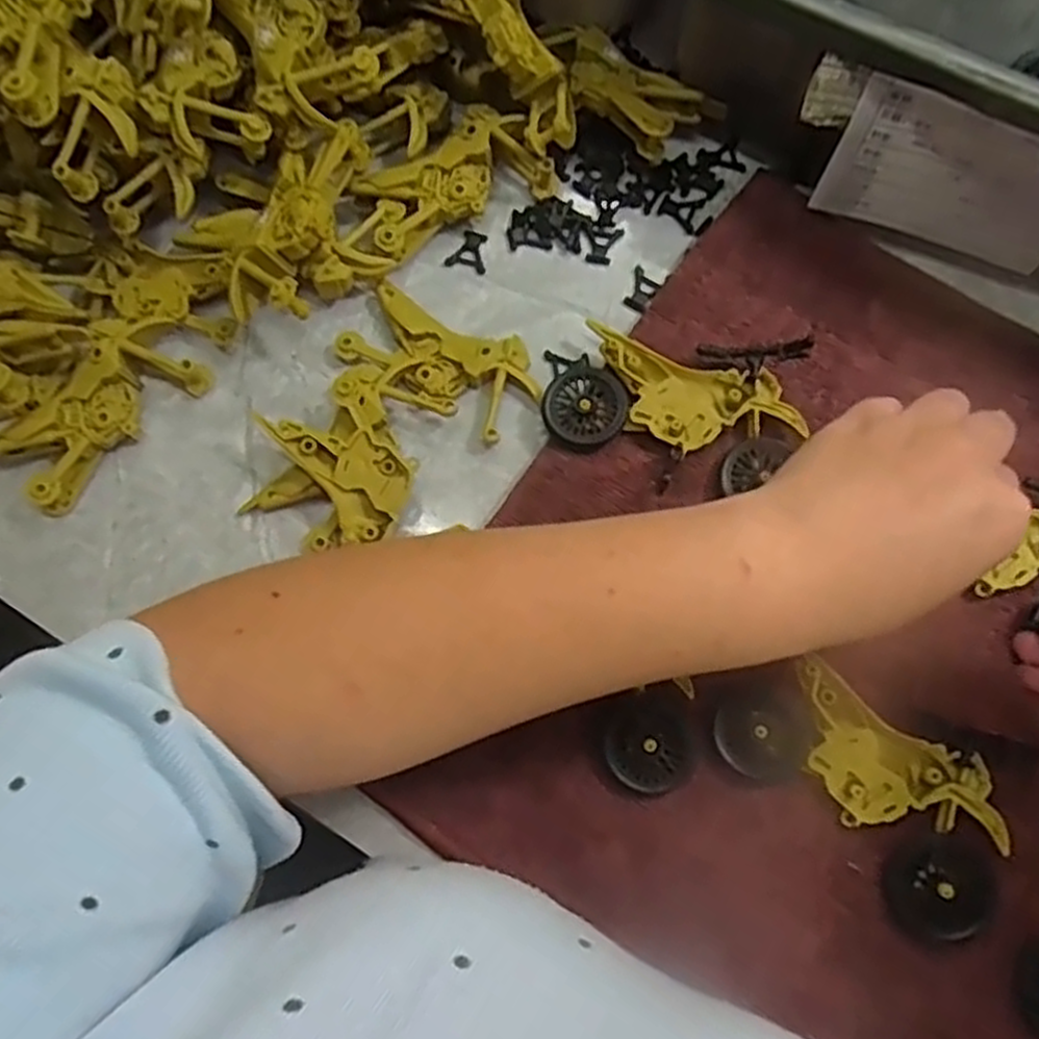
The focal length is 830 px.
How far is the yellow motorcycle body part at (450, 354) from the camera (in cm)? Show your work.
Opposite edges: (334, 345), (541, 399)
Actual size: about 10.0 cm
Apparent size = sqrt((541 - 334)^2 + (399 - 345)^2) = 214 px
Distance from the camera = focal length * actual size / apparent size = 830 * 10.0 / 214 = 38.8 cm
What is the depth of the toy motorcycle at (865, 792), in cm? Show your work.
Opposite edges: (746, 679), (991, 915)
Actual size: about 13.4 cm
Apparent size = sqrt((991 - 746)^2 + (915 - 679)^2) = 340 px
Distance from the camera = focal length * actual size / apparent size = 830 * 13.4 / 340 = 32.7 cm
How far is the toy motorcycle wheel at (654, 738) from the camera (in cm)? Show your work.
Opposite edges: (647, 692), (647, 796)
Actual size: about 4.2 cm
Apparent size = 796 - 692 = 104 px
Distance from the camera = focal length * actual size / apparent size = 830 * 4.2 / 104 = 33.5 cm
